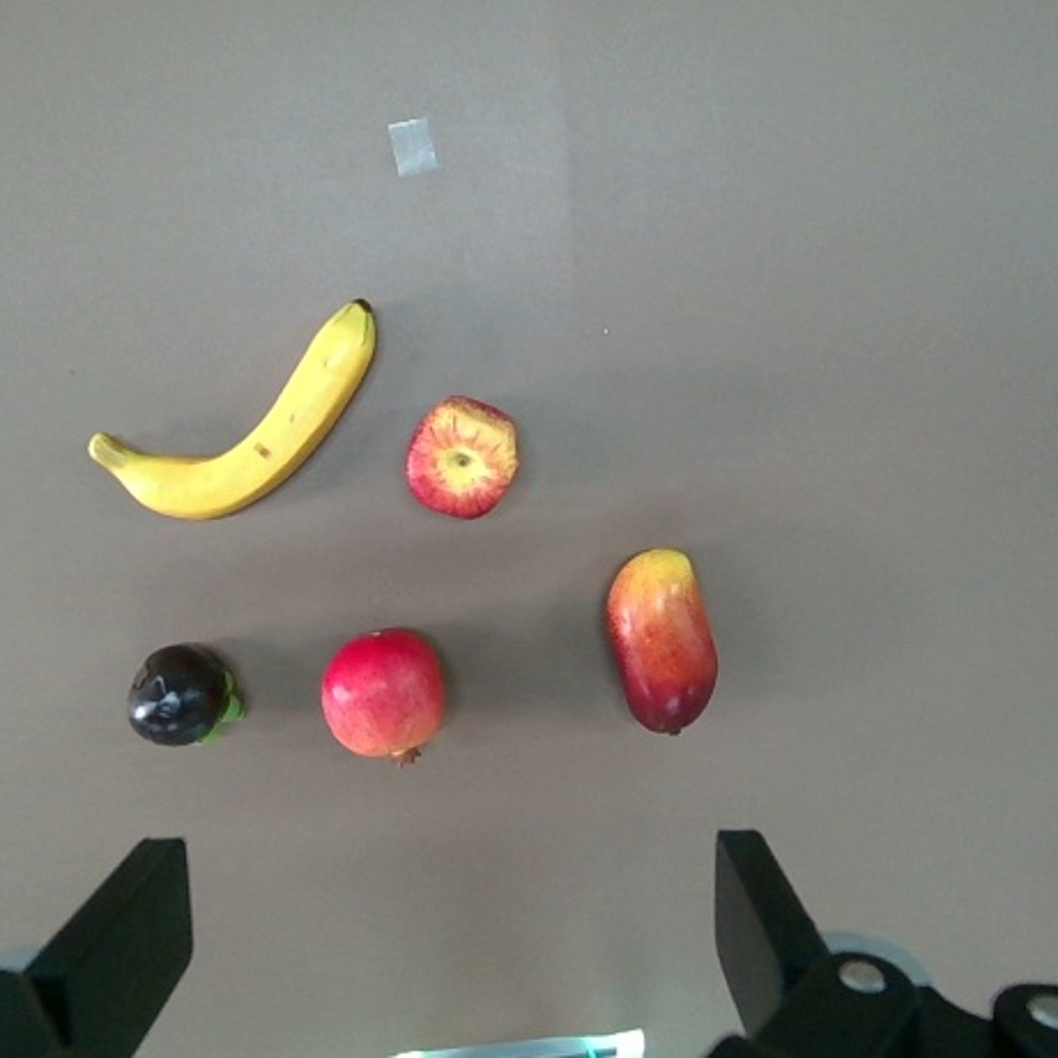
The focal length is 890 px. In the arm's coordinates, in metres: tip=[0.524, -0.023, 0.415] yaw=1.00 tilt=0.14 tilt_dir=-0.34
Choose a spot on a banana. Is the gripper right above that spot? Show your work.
Banana: pixel (194, 488)
Going straight down, the gripper lands at: (477, 485)
Error right in the picture: about -0.172 m
Error up in the picture: about -0.004 m
Picture right, in the arm's axes = (cos(yaw), sin(yaw)) = (cos(1.00), sin(1.00)) = (0.540, 0.841)
Picture up, in the arm's axes = (-sin(yaw), cos(yaw)) = (-0.841, 0.540)
Move = error right * picture right + error up * picture up = -0.172 * (0.540, 0.841) + (-0.004) * (-0.841, 0.540) = (-0.090, -0.147) m
Goal = tip + move = (0.524, -0.023) + (-0.090, -0.147) = (0.434, -0.170) m
Length of the move = sqrt((-0.090)^2 + (-0.147)^2) = 0.172 m
Lined up (within 0.02 m)? 0.172 >= 0.02, so no
